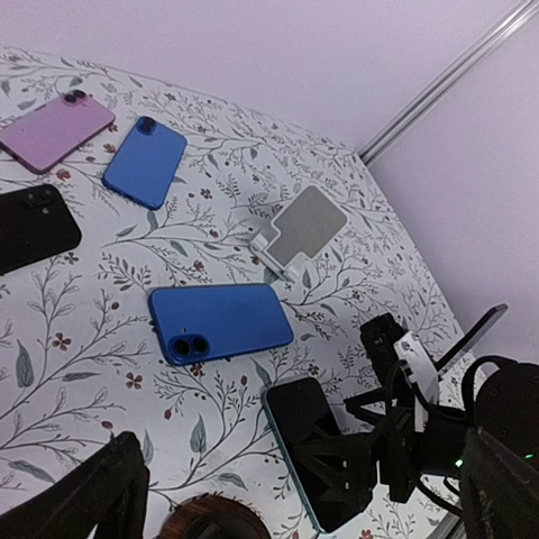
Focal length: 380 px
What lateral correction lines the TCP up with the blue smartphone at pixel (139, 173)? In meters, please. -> 0.176 meters left
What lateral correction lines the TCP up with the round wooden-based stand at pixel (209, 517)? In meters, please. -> 0.065 meters left
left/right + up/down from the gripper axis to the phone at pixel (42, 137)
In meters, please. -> 0.262 meters left, 0.068 meters up
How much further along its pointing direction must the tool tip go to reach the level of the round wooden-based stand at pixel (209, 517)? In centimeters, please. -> 6.2 centimeters
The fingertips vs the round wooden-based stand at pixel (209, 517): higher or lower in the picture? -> higher
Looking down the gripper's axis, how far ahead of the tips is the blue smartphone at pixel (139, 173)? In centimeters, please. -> 32.0 centimeters
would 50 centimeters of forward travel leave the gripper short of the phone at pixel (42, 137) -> no
